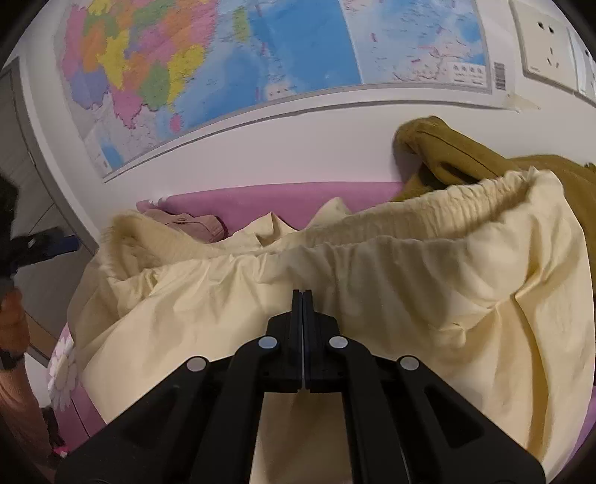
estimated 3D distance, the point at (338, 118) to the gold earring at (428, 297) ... not in view
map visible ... YES
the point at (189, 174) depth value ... 328 millimeters
